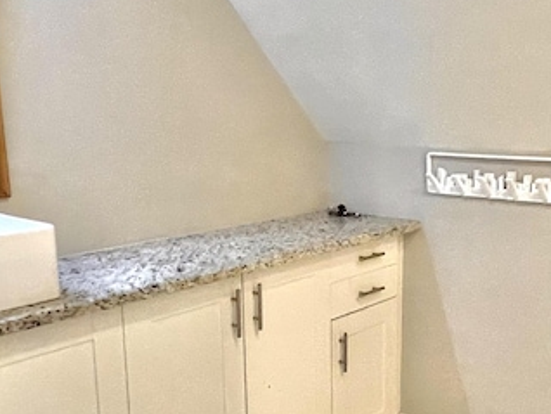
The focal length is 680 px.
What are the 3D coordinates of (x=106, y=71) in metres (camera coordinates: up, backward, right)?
(0.39, -2.09, -0.48)

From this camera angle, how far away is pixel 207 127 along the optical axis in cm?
235

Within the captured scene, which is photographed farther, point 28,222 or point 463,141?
point 463,141

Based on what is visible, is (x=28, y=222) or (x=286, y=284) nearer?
(x=28, y=222)

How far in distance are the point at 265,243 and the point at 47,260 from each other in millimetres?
750

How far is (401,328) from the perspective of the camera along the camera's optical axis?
8.37ft

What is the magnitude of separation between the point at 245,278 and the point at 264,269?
7cm

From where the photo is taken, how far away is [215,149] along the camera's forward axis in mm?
2380

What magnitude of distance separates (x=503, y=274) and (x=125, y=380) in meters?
1.27

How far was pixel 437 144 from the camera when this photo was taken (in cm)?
233

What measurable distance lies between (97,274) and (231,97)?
0.84 m

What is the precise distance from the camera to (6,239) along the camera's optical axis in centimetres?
151

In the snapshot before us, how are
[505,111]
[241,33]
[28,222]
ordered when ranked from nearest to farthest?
[28,222], [505,111], [241,33]

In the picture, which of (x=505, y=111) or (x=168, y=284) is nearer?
(x=168, y=284)

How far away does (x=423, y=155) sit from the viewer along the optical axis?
2.40 meters

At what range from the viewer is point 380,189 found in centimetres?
257

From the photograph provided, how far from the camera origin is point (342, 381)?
2.32 m

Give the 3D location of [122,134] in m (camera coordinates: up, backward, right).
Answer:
(0.21, -2.14, -0.45)

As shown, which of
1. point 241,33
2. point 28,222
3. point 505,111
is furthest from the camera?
point 241,33

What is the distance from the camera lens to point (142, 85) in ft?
7.12

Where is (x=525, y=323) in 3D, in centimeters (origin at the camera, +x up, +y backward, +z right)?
(-39, -219, 84)

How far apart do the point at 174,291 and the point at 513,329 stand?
1181 millimetres

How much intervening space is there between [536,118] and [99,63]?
1293 mm
